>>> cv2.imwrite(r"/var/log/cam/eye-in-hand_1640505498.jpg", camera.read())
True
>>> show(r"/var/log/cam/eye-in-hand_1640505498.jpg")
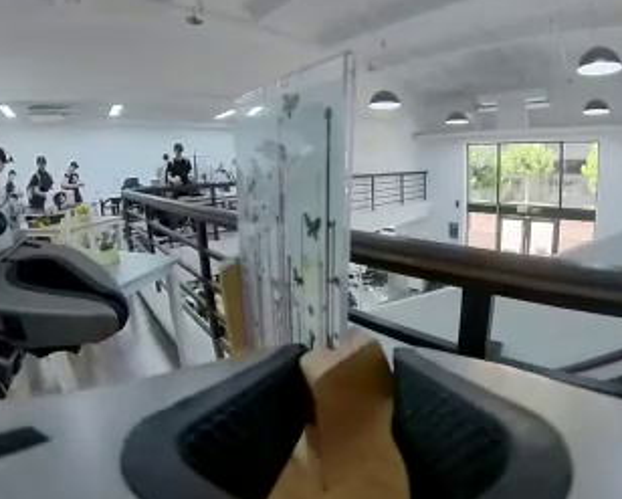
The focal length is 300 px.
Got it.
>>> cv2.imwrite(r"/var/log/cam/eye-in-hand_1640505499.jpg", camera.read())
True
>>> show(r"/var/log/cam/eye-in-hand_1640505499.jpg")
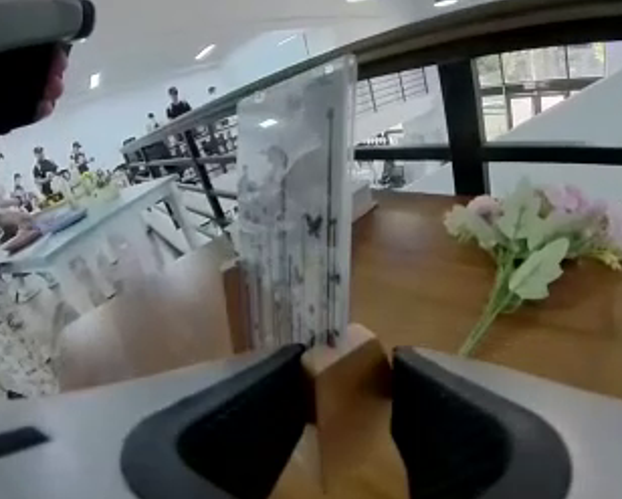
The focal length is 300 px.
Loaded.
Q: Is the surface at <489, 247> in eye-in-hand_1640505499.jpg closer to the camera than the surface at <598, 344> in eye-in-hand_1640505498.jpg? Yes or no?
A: Yes
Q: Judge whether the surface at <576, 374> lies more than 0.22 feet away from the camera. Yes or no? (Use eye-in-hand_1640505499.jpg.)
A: Yes
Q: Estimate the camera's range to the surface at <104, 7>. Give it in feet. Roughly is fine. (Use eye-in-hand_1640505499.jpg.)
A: 11 feet
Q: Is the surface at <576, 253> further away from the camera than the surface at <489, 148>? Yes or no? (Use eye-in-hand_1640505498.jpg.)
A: No
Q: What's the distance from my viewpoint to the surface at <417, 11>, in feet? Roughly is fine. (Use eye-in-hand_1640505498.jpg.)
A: 11 feet
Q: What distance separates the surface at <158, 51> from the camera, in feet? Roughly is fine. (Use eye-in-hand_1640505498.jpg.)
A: 14 feet
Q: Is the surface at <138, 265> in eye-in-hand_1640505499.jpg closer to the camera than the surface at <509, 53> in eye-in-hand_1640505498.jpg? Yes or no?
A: Yes
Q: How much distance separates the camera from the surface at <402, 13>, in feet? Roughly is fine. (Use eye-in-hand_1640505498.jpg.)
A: 12 feet
